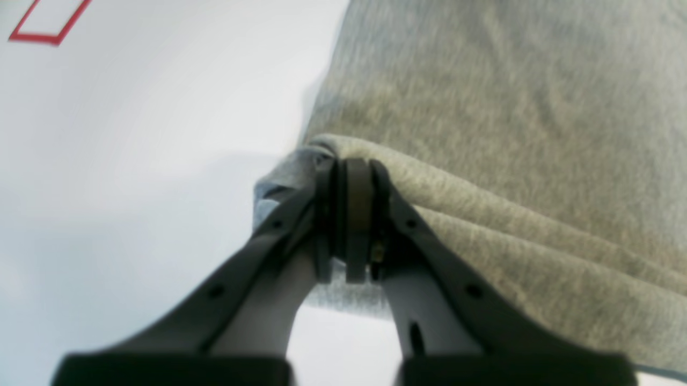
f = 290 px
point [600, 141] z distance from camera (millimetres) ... 187
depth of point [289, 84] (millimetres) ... 215
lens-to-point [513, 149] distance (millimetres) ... 188
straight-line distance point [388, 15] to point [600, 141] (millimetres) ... 175
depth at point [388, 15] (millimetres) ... 228
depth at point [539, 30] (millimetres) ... 217
